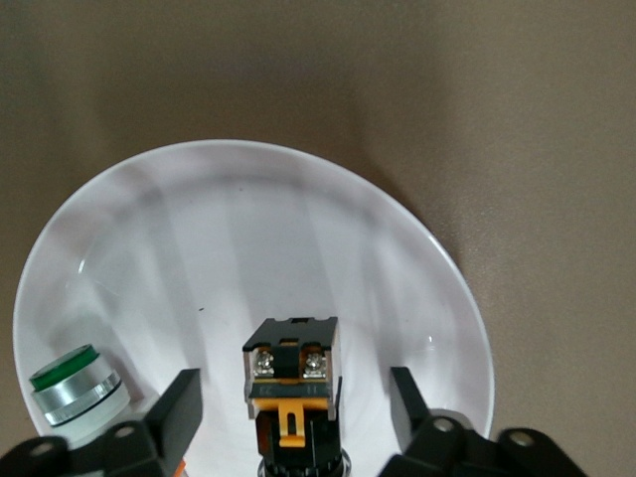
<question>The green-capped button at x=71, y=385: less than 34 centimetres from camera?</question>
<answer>yes</answer>
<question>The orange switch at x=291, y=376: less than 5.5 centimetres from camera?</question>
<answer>no</answer>
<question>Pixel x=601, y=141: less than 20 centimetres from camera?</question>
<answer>yes</answer>
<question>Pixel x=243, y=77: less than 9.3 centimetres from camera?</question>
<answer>no</answer>
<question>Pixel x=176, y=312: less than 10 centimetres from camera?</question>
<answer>no</answer>
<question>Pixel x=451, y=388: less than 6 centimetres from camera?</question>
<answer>no</answer>
